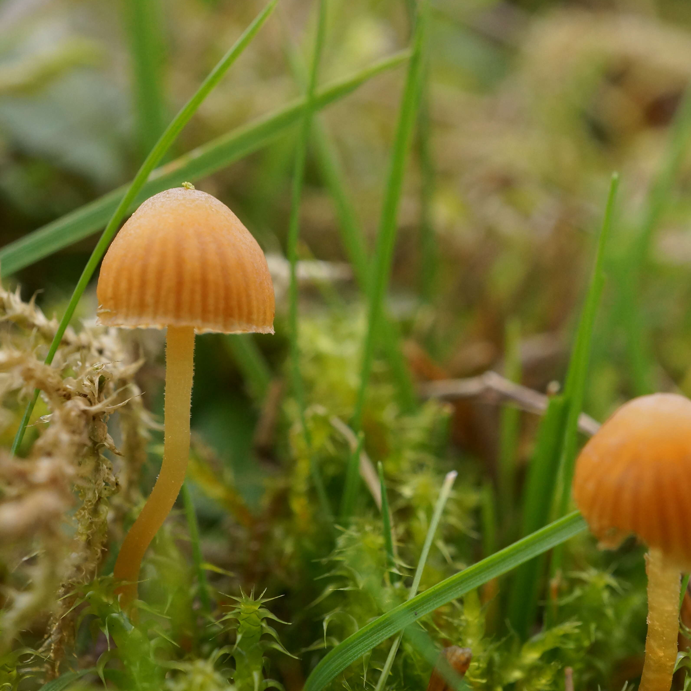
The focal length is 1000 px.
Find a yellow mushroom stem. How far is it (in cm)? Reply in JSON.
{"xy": [170, 461], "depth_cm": 6.6}
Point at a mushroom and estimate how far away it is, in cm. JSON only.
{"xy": [179, 297], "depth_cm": 6.1}
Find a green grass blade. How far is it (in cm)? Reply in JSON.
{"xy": [292, 227], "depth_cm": 7.6}
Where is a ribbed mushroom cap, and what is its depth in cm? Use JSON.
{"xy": [670, 482], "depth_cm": 5.6}
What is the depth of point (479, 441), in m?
0.10
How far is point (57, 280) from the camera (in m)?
0.11
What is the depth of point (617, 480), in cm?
5.7
